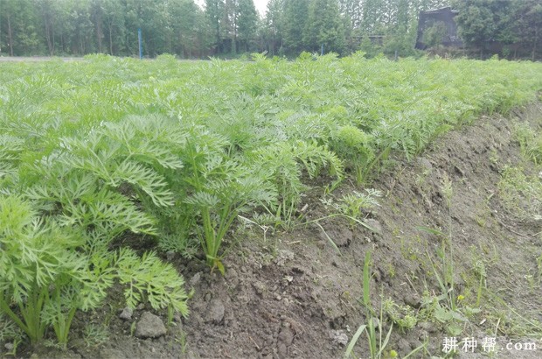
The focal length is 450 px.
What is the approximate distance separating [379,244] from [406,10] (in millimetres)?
43455

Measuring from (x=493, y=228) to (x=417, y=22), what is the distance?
34.2 meters

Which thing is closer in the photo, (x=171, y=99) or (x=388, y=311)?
(x=171, y=99)

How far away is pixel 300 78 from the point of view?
422 centimetres

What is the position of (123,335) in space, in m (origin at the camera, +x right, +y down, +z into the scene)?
(-0.59, 0.62, 1.80)

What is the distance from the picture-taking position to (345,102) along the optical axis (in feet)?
12.5

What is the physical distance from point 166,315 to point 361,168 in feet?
6.71

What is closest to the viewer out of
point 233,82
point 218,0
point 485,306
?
point 485,306

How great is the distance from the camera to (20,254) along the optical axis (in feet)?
4.28

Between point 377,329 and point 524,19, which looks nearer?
point 377,329

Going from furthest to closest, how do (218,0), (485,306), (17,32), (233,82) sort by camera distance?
(218,0)
(17,32)
(233,82)
(485,306)

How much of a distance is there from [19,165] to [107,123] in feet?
1.19

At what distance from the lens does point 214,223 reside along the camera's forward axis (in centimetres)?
212

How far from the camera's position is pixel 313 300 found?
2289mm

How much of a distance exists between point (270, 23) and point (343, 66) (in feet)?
107

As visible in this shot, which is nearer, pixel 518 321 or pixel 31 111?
pixel 31 111

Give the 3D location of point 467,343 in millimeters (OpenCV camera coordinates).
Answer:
(1074, 897, 2467)

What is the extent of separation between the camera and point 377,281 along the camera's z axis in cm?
267

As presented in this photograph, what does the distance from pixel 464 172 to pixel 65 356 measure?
13.8 feet

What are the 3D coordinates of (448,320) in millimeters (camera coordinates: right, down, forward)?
(1023, 816, 2605)

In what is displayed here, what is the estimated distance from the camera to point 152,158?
1.68 m

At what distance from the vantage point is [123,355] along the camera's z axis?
1722mm

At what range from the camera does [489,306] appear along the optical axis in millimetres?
2930
